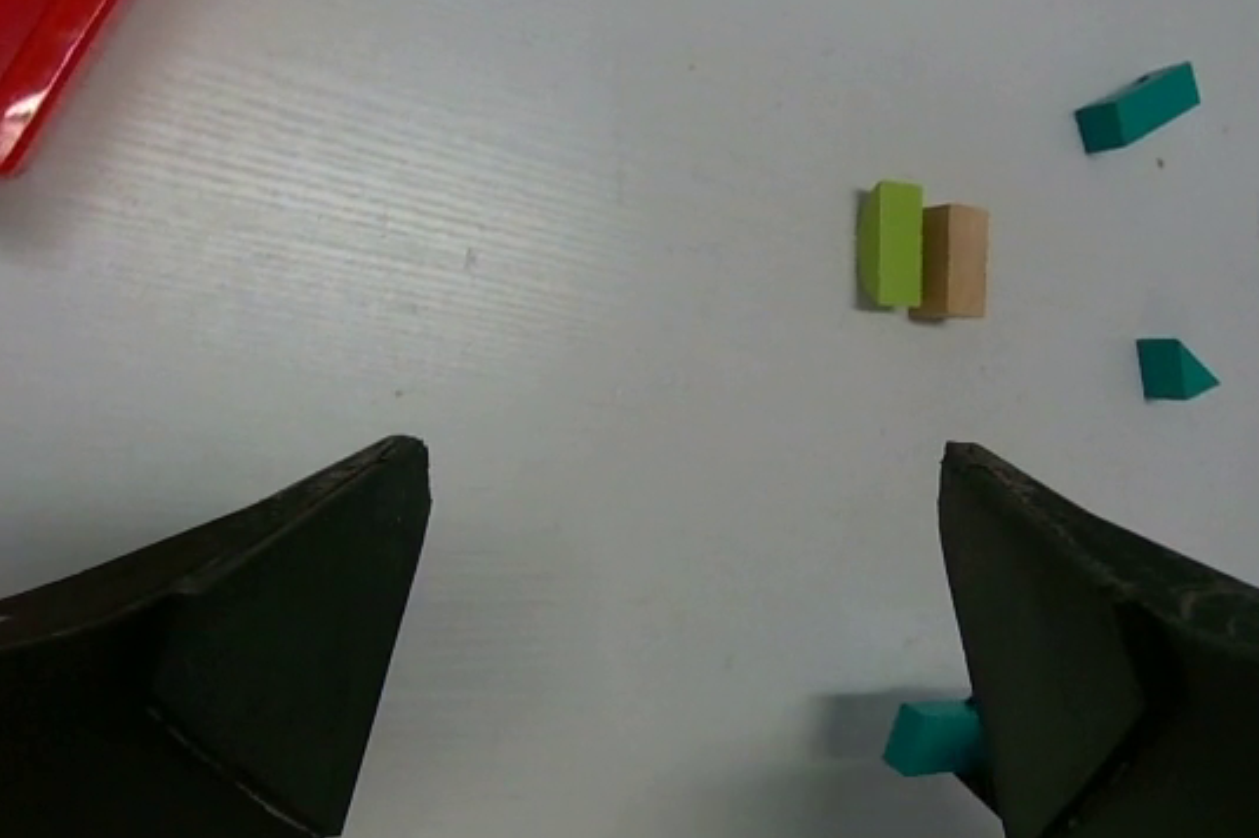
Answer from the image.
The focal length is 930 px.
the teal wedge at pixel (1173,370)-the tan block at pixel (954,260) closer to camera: the tan block
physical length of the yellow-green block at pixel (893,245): 5.5 cm
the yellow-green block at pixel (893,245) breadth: 2.9 cm
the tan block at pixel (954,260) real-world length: 5.0 cm
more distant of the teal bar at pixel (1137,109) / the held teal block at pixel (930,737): the teal bar
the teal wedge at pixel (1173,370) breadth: 3.6 cm
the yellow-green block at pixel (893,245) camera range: 40.2 cm
